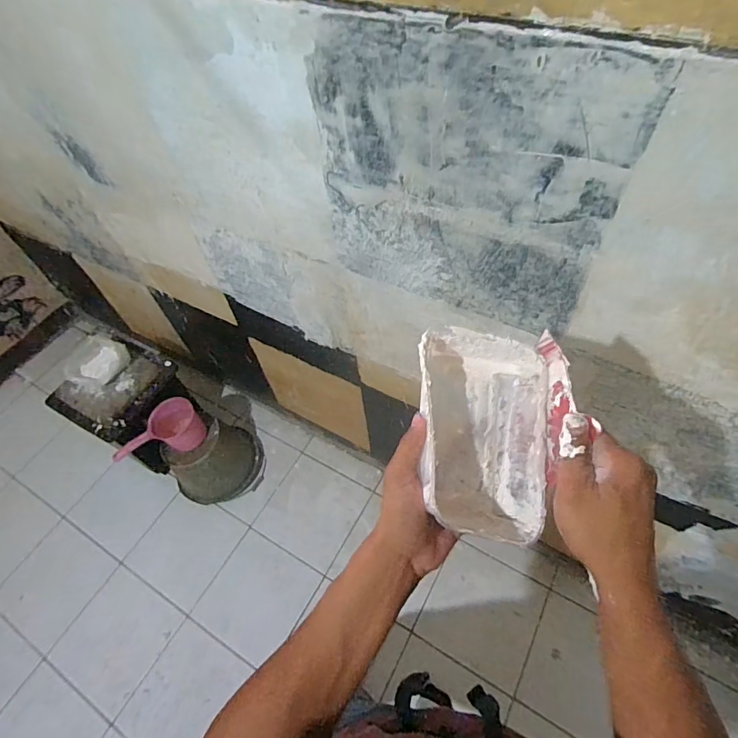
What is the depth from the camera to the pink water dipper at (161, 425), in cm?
136.7
